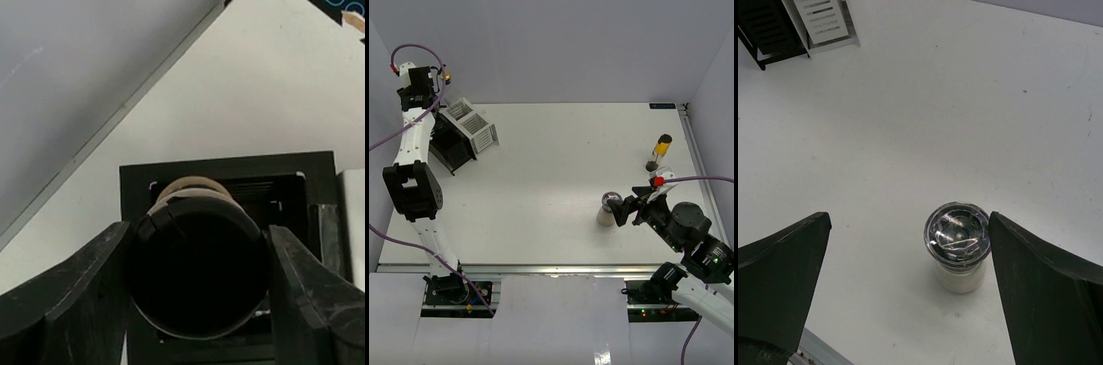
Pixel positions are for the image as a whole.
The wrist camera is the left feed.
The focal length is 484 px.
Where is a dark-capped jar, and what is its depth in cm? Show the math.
Location: (199, 281)
Edges: (150, 323), (243, 209)
Size in the image = √((243 − 150)² + (323 − 209)²) = 147 px
Physical size ≈ 4.2 cm
Depth = focal length × physical size / size in the image = 484 × 4.2 / 147 = 13.8 cm
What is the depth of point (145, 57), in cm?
39.6
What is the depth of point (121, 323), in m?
0.13
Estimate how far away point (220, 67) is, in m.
0.38
